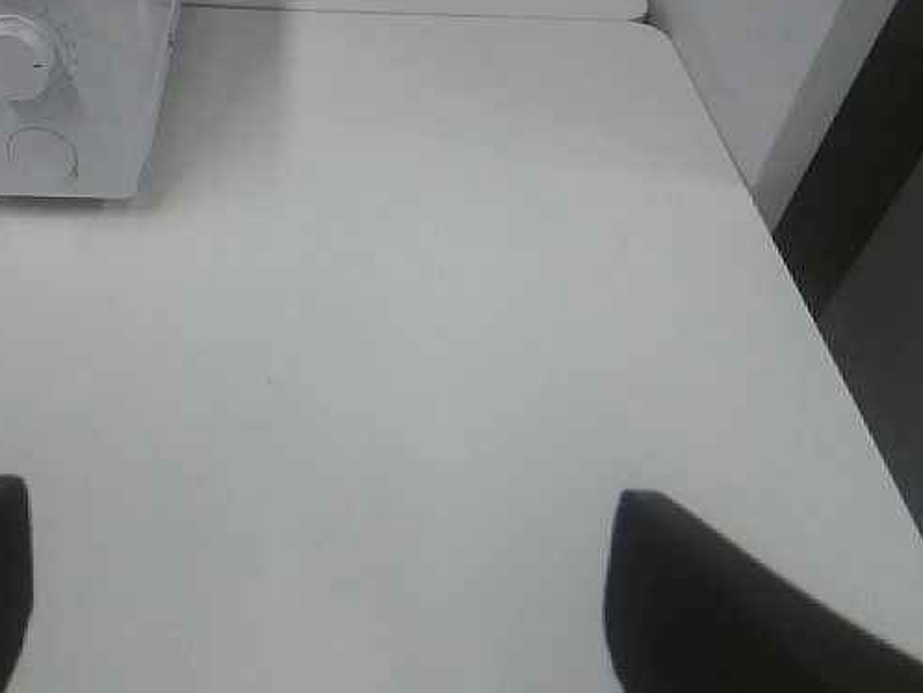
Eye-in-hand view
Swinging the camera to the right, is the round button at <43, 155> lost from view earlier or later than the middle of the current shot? Earlier
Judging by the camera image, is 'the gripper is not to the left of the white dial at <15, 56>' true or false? True
